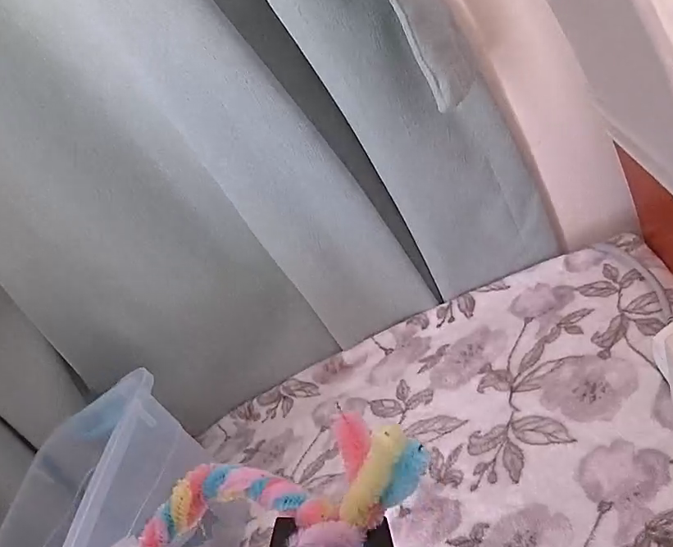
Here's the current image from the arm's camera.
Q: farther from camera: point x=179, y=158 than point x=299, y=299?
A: no
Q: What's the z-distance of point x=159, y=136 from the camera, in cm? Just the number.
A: 39.0
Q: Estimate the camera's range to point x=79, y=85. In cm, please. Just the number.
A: 35.9
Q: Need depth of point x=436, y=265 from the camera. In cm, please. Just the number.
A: 46.1
